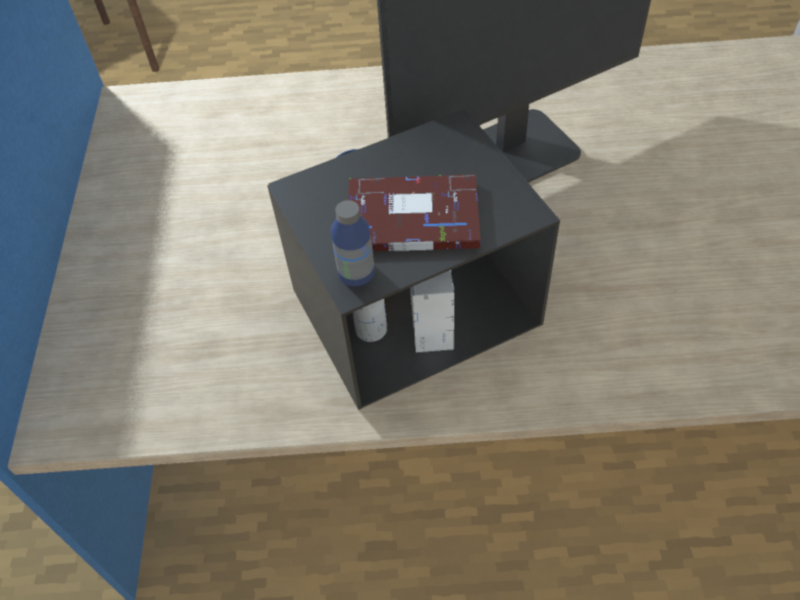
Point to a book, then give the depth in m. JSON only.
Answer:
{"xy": [419, 211], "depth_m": 1.187}

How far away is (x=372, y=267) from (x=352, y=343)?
28.9 cm

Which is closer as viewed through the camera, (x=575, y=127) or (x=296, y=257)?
(x=296, y=257)

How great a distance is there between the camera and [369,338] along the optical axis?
1374 mm

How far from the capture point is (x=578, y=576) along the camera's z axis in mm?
1796

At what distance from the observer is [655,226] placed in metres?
1.517

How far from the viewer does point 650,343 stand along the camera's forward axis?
1.366 metres

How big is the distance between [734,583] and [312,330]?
1095mm

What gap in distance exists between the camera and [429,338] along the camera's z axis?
1.339 m

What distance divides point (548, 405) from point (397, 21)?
25.31 inches

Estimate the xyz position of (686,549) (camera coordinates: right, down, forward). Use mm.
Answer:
(635, 553, 1820)

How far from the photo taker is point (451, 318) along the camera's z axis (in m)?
1.298

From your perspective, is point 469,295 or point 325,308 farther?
point 469,295

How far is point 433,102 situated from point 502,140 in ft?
0.797

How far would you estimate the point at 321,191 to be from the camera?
124.3 cm

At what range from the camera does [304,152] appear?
5.508ft

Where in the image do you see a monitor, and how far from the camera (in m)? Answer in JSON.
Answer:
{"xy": [501, 65], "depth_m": 1.444}

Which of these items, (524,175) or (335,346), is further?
(524,175)

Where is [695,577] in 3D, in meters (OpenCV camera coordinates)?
(0.641, 0.602, 1.783)
